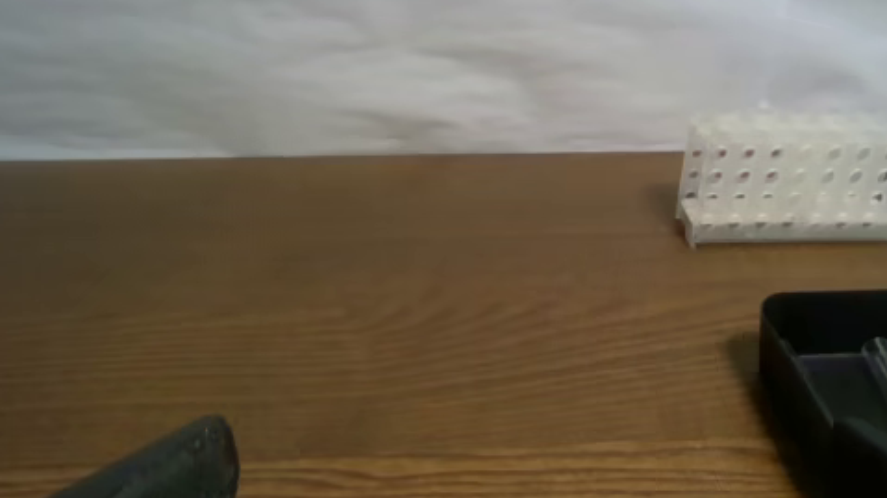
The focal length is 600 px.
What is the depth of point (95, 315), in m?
0.403
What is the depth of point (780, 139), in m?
0.443
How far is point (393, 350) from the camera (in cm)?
37.5
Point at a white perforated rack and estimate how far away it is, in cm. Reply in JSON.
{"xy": [793, 176], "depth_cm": 45.7}
